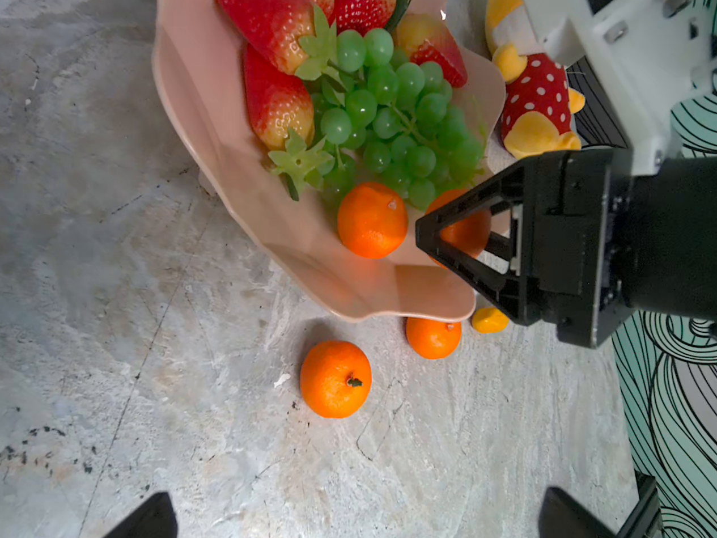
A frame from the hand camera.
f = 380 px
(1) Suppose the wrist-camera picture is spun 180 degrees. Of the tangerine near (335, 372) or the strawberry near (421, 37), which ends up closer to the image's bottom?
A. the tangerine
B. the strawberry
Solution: B.
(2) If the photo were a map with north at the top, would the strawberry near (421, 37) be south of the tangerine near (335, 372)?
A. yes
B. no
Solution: B.
